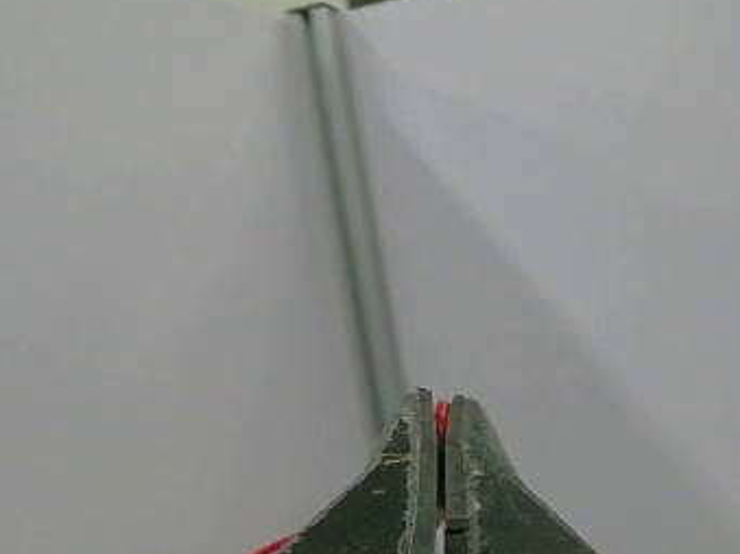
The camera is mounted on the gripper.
is the surface at [404, 86] closer than 2000 mm to the camera
(yes/no)
yes

Camera-wise, the surface at [721, 332] or the surface at [46, 151], which is closer?
the surface at [46, 151]

Can you see whether the surface at [60, 465] or the surface at [470, 153] is farther from the camera?
the surface at [470, 153]

how far away is the surface at [675, 16] from the camera in this shot
around 616 mm

Guess how far the surface at [241, 184] is from the lens.
around 619 mm

Let me check the distance from the surface at [675, 16] to the surface at [60, 465].
around 465 mm

